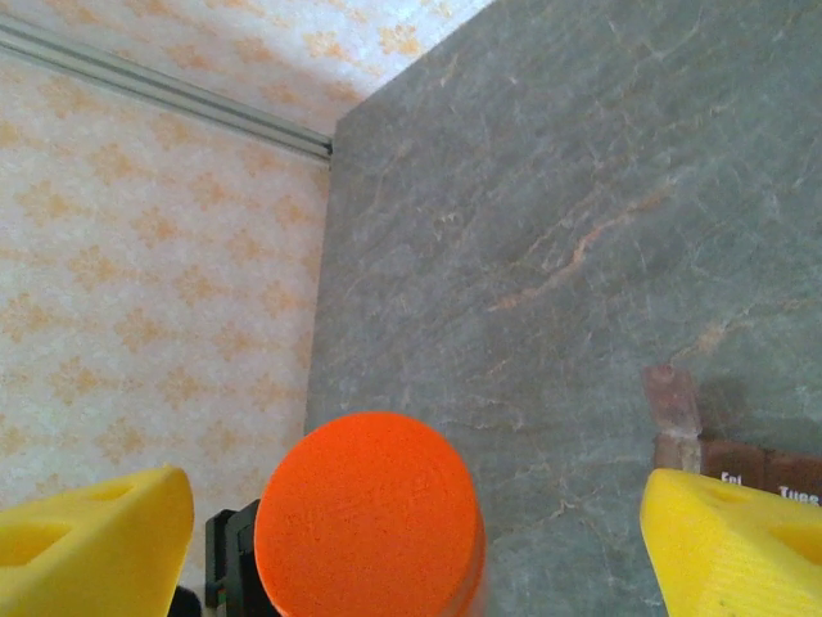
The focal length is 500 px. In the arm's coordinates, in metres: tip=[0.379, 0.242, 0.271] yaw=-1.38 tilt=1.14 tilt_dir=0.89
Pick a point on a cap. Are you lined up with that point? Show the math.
Cap: at (366, 514)
Spot straight below the gripper: right of the picture
Error right in the picture ≈ -0.021 m
Error up in the picture ≈ -0.005 m
Picture right, in the arm's axes = (cos(yaw), sin(yaw)) = (cos(-1.38), sin(-1.38)) = (0.190, -0.982)
Picture up, in the arm's axes = (-sin(yaw), cos(yaw)) = (0.982, 0.190)
Move = error right × picture right + error up × picture up = -0.021 × (0.190, -0.982) + (-0.005) × (0.982, 0.190) = (-0.009, 0.020) m
Goal = tip + move = (0.379, 0.242) + (-0.009, 0.020) = (0.370, 0.262) m
Length of the move = √((-0.009)² + 0.020²) = 0.022 m
Lined up (within 0.02 m)? 0.022 ≥ 0.02, so no
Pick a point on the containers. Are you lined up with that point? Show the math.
Containers: at (700, 445)
Spot straight below the gripper: right of the picture
Error right in the picture ≈ -0.056 m
Error up in the picture ≈ 0.016 m
Picture right, in the arm's axes = (cos(yaw), sin(yaw)) = (cos(-1.38), sin(-1.38)) = (0.190, -0.982)
Picture up, in the arm's axes = (-sin(yaw), cos(yaw)) = (0.982, 0.190)
Move = error right × picture right + error up × picture up = -0.056 × (0.190, -0.982) + 0.016 × (0.982, 0.190) = (0.005, 0.058) m
Goal = tip + move = (0.379, 0.242) + (0.005, 0.058) = (0.384, 0.300) m
Length of the move = √(0.005² + 0.058²) = 0.058 m
Lined up (within 0.02 m)? 0.058 ≥ 0.02, so no
